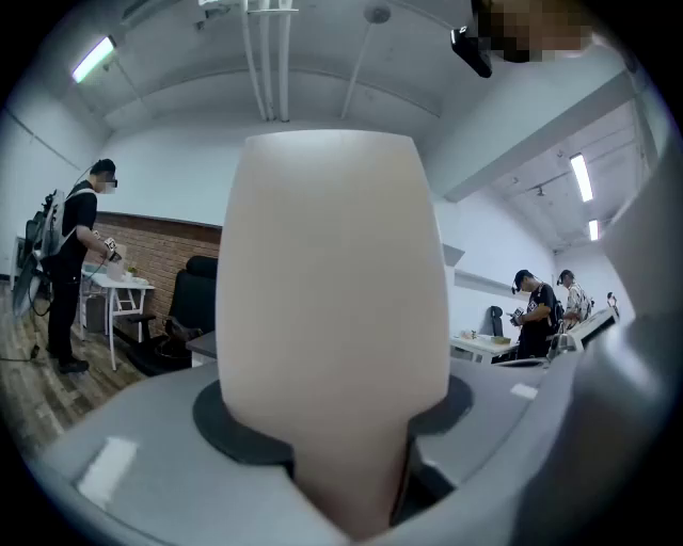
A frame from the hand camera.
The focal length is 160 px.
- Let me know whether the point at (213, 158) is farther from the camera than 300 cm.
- Nope.
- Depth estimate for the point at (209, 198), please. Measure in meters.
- 1.146 m.
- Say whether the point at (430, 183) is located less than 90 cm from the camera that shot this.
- Nope.
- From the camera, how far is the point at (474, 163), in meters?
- 1.072 m.
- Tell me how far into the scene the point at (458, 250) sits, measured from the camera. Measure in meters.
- 1.346 m.
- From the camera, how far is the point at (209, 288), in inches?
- 42.0 in.
